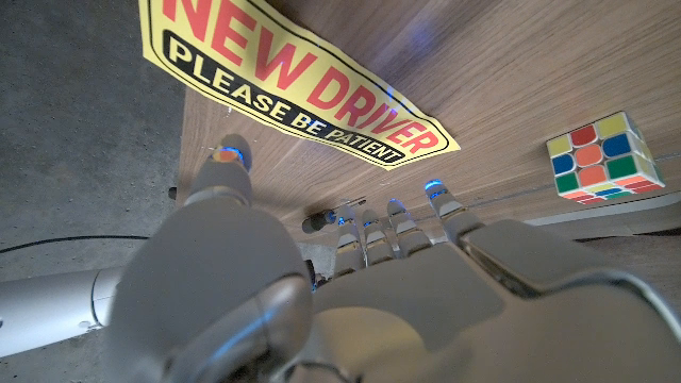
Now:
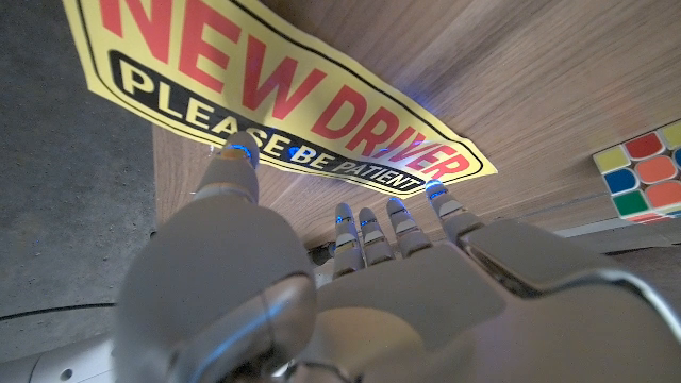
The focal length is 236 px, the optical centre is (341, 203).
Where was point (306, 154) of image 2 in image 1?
[303, 120]
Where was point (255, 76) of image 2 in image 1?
[265, 55]
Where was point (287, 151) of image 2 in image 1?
[288, 116]
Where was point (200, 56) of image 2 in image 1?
[227, 38]
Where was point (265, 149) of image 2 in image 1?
[271, 113]
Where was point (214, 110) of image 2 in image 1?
[234, 78]
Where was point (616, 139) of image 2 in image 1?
[564, 128]
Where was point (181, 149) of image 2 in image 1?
[206, 109]
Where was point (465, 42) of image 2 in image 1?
[418, 40]
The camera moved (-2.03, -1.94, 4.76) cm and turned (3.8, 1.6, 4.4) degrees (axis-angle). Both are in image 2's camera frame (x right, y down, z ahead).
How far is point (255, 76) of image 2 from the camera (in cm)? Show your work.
Match in image 1: (265, 55)
Lens distortion: small, but non-square pixels can throw off triangulation
Estimated depth: about 11.7 cm
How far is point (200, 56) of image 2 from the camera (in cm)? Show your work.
Match in image 1: (227, 38)
Lens distortion: small, but non-square pixels can throw off triangulation
Estimated depth: about 10.7 cm
